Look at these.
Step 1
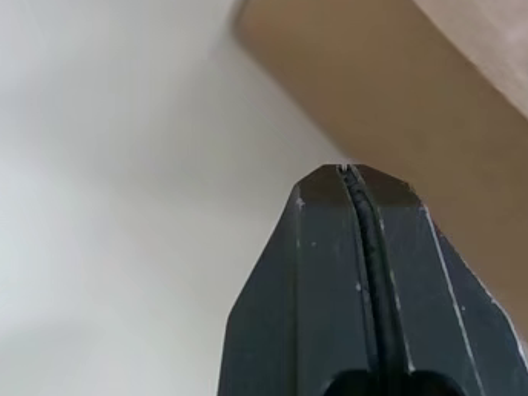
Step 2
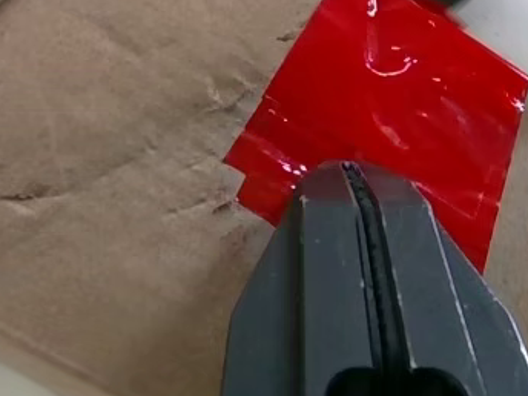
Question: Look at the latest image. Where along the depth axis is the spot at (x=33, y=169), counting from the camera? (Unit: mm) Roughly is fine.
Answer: 93 millimeters

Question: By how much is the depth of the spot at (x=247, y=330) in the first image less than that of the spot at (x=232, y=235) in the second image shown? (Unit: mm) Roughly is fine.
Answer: 35 millimeters

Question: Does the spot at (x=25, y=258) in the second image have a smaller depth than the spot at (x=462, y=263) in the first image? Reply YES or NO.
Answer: NO

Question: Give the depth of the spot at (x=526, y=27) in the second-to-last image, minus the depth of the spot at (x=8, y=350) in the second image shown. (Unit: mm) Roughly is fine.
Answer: 26 millimeters

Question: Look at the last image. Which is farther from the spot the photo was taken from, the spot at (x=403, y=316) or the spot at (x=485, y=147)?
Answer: the spot at (x=485, y=147)

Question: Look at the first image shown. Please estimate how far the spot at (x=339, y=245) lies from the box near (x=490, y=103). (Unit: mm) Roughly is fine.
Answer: 57 millimeters

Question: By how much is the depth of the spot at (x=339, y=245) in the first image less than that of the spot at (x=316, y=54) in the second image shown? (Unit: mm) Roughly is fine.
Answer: 47 millimeters

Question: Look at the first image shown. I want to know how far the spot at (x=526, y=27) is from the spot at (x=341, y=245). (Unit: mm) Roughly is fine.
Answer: 71 millimeters

